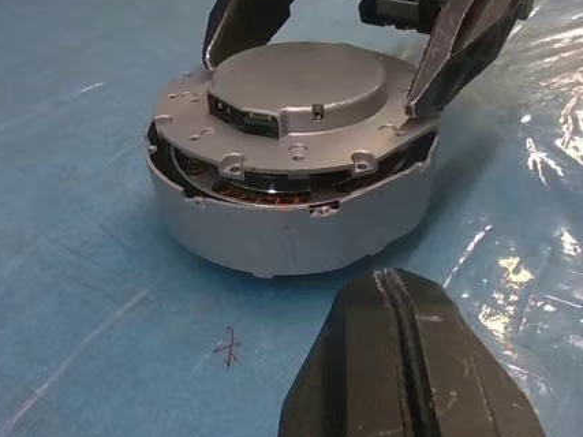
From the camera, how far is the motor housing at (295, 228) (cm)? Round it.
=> 15
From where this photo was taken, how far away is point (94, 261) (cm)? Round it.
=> 19
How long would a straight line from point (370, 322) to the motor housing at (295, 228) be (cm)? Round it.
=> 8
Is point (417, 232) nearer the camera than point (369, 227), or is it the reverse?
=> point (369, 227)
